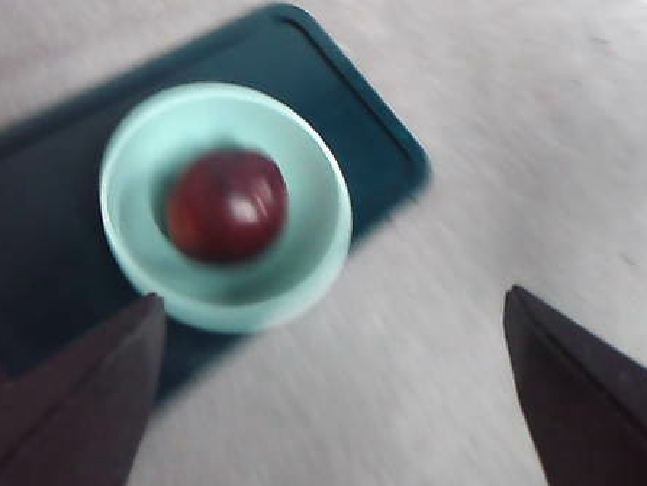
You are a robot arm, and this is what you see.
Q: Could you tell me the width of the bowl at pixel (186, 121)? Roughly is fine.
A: Approx. 12 centimetres
